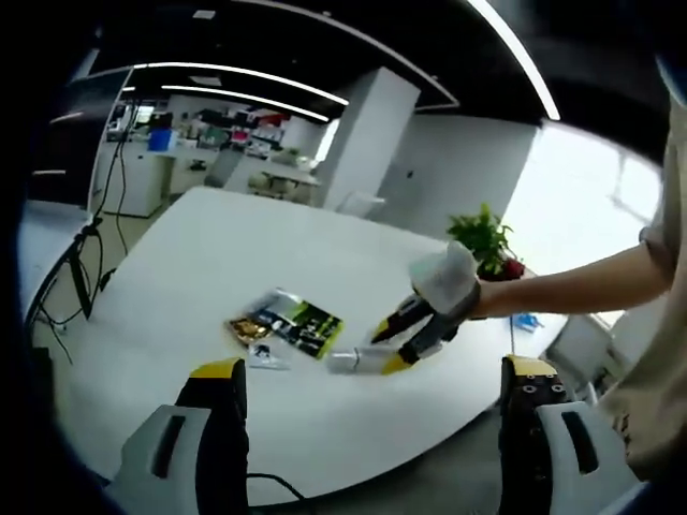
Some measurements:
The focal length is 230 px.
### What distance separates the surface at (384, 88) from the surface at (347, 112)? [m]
roughly 0.61 m

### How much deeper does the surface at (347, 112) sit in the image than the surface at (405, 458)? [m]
roughly 2.37 m

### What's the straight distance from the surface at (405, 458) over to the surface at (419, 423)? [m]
roughly 0.07 m

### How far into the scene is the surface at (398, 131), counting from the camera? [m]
roughly 2.67 m

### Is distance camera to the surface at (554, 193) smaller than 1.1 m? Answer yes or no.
no

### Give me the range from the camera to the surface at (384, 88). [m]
roughly 2.25 m

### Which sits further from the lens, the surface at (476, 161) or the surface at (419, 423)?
the surface at (476, 161)

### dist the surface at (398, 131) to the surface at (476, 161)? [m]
roughly 1.10 m

